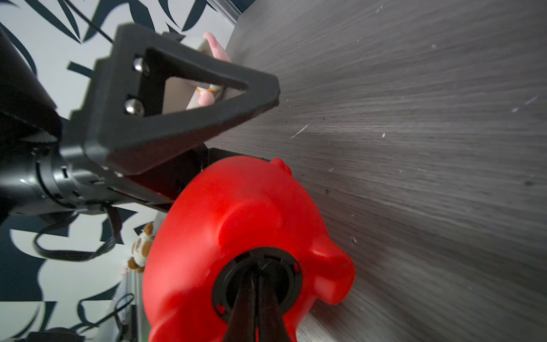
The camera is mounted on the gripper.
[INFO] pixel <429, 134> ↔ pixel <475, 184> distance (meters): 0.034
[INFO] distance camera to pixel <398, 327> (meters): 0.095
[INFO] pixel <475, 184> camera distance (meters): 0.090
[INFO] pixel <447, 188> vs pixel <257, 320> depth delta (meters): 0.029
